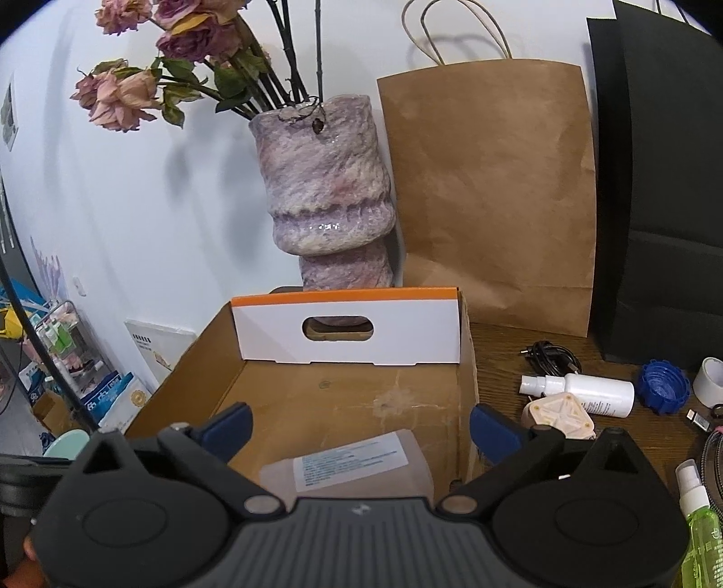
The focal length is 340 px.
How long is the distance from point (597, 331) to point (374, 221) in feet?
0.822

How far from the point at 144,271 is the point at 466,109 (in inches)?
31.17

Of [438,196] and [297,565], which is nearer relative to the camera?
[297,565]

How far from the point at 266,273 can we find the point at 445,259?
0.324 meters

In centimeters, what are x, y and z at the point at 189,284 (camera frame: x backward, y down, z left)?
(-65.4, -9.3, 37.5)

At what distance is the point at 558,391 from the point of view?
0.218 meters

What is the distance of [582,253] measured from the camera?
26.1 centimetres

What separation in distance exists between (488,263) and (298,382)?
21.5 cm

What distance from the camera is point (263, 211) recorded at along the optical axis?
0.474 m

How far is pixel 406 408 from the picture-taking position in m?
0.264

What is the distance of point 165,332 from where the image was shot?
31.85 inches

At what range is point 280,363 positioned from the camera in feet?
1.110

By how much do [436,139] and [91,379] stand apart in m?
1.711

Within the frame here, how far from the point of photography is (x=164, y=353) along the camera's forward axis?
0.884 metres

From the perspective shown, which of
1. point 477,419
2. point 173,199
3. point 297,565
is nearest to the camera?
point 297,565

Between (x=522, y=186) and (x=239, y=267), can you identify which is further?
(x=239, y=267)

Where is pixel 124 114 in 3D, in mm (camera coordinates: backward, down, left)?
(-197, -190, 213)

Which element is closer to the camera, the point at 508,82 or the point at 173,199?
the point at 508,82

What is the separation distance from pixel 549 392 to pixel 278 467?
0.636 feet

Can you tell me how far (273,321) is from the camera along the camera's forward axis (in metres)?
0.316

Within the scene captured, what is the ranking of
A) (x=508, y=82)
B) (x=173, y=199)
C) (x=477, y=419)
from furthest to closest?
(x=173, y=199)
(x=508, y=82)
(x=477, y=419)

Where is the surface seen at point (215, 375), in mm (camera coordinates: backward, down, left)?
(-302, 46, 144)

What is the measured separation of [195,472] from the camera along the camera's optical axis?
0.208 feet
